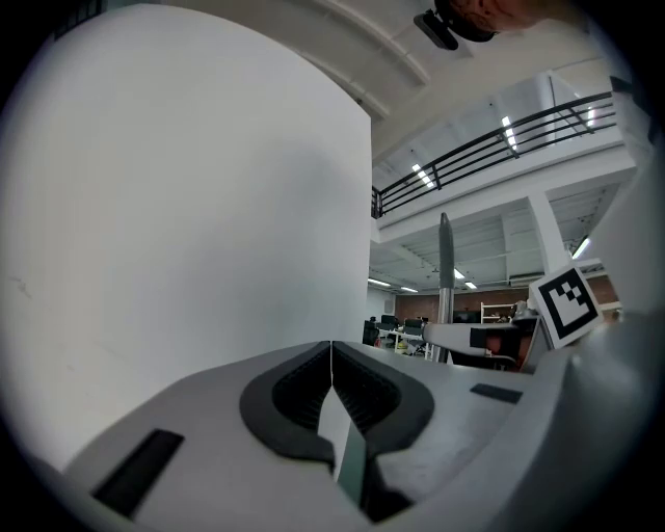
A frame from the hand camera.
the spot at pixel (187,291) or the spot at pixel (240,187) nearer to camera
a. the spot at pixel (187,291)
b. the spot at pixel (240,187)
-> a
How far is the spot at pixel (426,247) from where the picture was taken?
a. 4.7 m
b. 3.1 m
c. 1.4 m
d. 2.0 m
-> b
I need to know which of the spot at pixel (191,210) and the spot at pixel (394,131) is farther from the camera.
a. the spot at pixel (394,131)
b. the spot at pixel (191,210)
-> a
How far off is the spot at pixel (388,233) from whoever took this picture?
a. 2.6 m
b. 4.2 m
c. 1.6 m
d. 1.0 m
-> a
How far does the spot at pixel (461,234) lie from the point of view of this shot?
a. 0.3 m
b. 2.4 m
c. 0.6 m
d. 1.2 m
-> b
